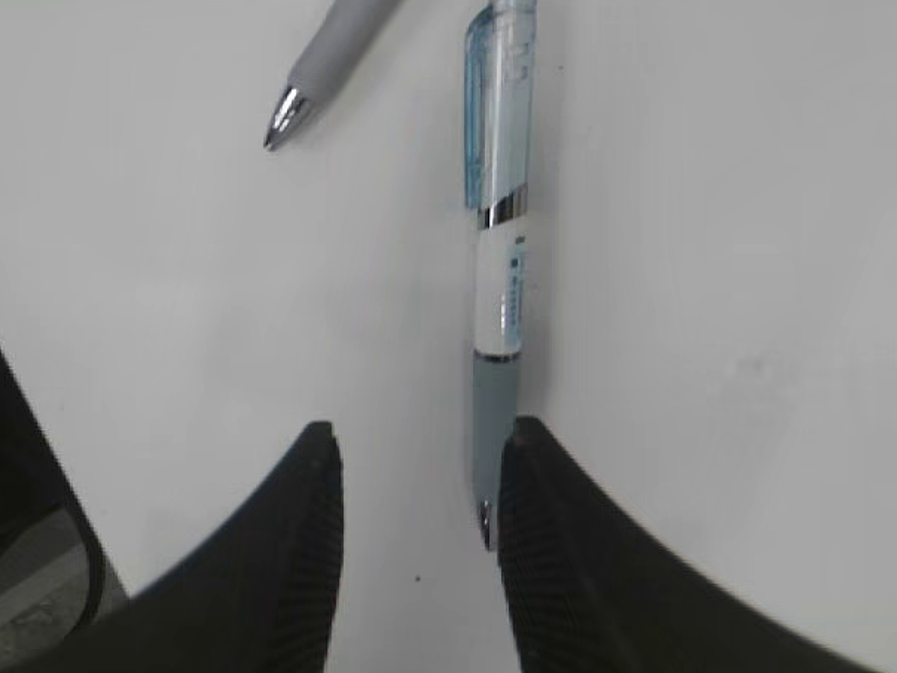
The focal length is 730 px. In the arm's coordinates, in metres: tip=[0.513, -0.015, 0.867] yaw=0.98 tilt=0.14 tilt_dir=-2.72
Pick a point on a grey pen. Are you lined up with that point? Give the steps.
Grey pen: pixel (342, 54)
Where the gripper would land: (445, 289)
Gap right in the picture ≈ -0.024 m
Gap up in the picture ≈ 0.057 m
Picture right, in the arm's axes = (cos(yaw), sin(yaw)) = (cos(0.98), sin(0.98)) = (0.557, 0.830)
Picture up, in the arm's axes = (-sin(yaw), cos(yaw)) = (-0.830, 0.557)
Move = gap right * picture right + gap up * picture up = -0.024 * (0.557, 0.830) + 0.057 * (-0.830, 0.557) = (-0.061, 0.012) m
Goal = tip + move = (0.513, -0.015) + (-0.061, 0.012) = (0.452, -0.003) m
Length of the move = sqrt((-0.061)^2 + 0.012^2) = 0.062 m
Lined up (within 0.02 m)? 0.062 >= 0.02, so no
